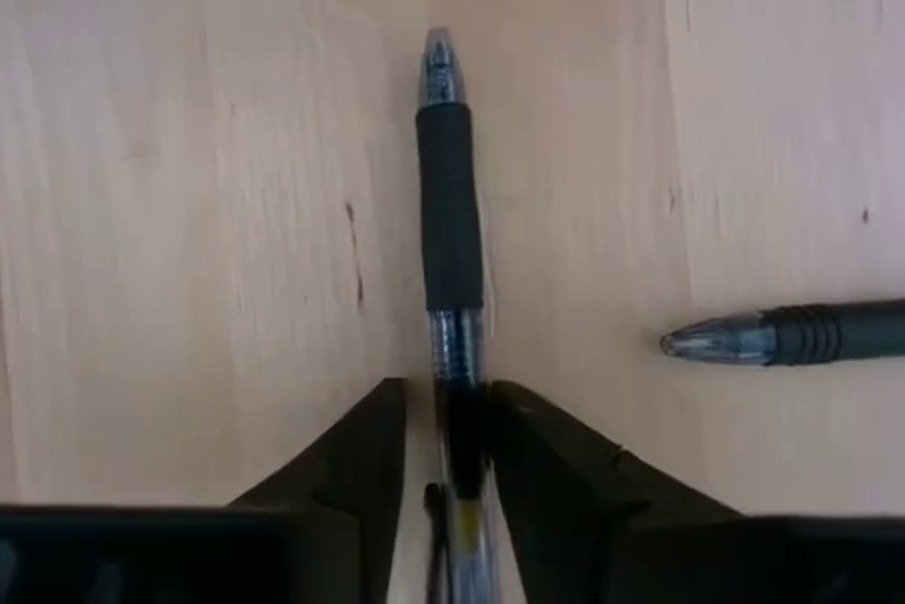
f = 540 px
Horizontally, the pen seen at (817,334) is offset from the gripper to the right.
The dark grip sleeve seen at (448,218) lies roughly 41 mm from the fingertips.
